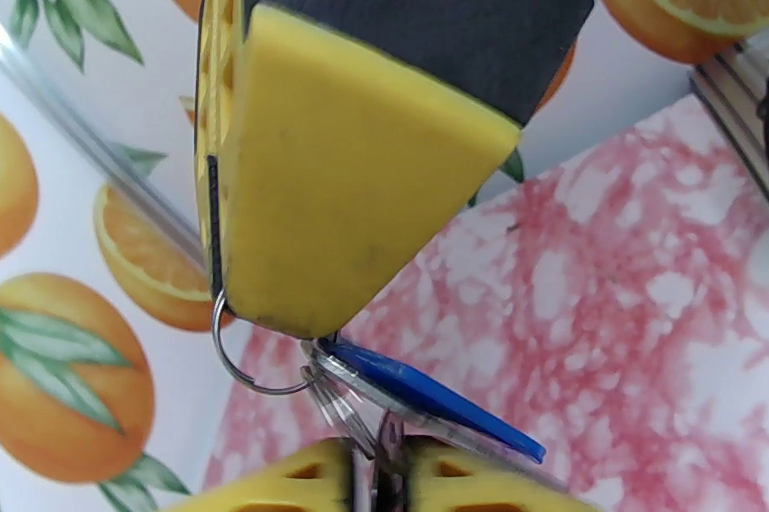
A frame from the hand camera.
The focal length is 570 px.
how much the gripper must go left-right, up-down and front-back for touching the blue key tag? -> 0.9 centimeters to the right, then 1.1 centimeters up, then 0.5 centimeters forward
